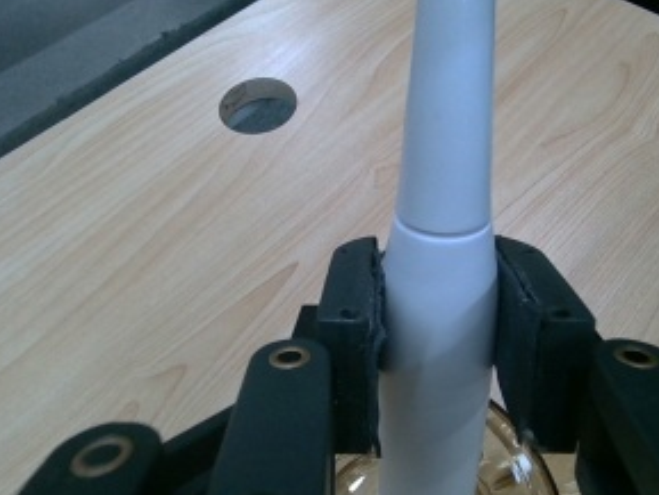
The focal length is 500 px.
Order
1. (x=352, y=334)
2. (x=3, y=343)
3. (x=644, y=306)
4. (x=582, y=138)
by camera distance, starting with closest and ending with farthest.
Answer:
(x=352, y=334) → (x=644, y=306) → (x=3, y=343) → (x=582, y=138)

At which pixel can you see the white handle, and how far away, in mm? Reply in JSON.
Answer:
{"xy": [436, 286], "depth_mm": 87}

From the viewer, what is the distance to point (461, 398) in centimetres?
9.5

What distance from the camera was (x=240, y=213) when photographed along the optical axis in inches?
11.00

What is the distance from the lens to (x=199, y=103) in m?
0.327

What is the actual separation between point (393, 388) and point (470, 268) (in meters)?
0.030

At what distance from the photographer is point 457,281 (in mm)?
87

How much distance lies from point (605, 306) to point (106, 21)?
1492 mm

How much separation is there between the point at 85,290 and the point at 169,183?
0.242 feet

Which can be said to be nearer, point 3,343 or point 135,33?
point 3,343

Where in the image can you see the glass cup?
(521, 493)

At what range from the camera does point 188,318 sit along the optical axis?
251 millimetres

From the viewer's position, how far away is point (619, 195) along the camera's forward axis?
0.258 m

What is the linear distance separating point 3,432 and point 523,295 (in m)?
0.244

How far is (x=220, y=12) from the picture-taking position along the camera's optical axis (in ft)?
4.500

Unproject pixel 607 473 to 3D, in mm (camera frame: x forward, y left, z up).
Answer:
(65, -39, -32)

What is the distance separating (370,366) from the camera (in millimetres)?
77

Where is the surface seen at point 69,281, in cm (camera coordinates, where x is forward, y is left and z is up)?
(27.0, 13.3, -1.8)

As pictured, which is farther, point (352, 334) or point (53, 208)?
point (53, 208)
